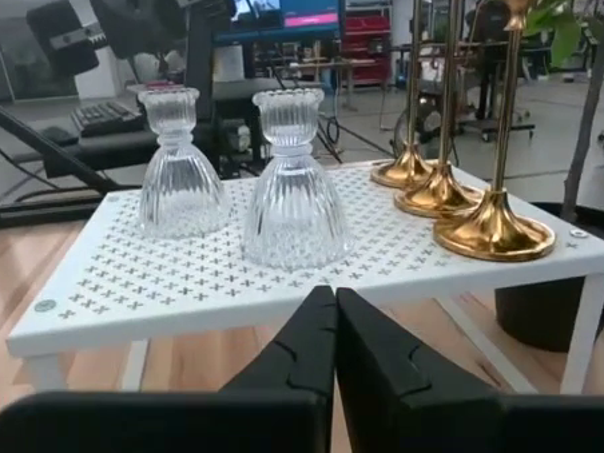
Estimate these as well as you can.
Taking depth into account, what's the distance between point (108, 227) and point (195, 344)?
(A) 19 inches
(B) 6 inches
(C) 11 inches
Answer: B
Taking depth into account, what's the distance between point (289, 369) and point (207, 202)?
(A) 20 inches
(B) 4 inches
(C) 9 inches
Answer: C
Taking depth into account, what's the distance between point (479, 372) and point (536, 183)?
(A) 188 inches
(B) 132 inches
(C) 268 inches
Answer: B
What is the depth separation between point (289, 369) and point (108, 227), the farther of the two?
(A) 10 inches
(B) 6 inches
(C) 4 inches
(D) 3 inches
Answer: A
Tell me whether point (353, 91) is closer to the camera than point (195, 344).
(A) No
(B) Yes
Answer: A
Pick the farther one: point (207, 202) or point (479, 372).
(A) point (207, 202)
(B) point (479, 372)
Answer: B
